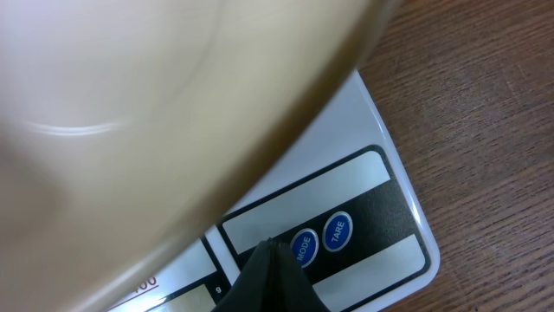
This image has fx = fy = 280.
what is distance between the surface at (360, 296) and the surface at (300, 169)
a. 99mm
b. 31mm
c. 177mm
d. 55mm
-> d
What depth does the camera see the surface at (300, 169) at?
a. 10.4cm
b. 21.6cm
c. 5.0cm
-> a
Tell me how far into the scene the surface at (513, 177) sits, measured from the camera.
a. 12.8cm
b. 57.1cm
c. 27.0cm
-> a
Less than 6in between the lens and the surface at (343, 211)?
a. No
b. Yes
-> b
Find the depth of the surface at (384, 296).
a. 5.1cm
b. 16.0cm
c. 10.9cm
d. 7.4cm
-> c
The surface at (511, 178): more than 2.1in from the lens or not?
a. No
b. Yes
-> b
